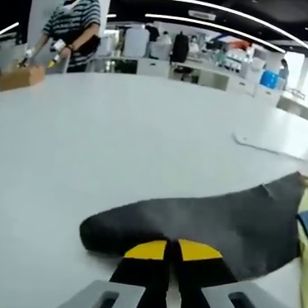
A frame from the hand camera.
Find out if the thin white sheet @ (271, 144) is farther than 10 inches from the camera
Yes.

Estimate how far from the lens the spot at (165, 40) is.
79.2 inches.

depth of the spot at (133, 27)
73.4 inches.

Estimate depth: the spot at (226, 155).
13.2 inches.

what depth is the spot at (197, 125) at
17.2 inches.

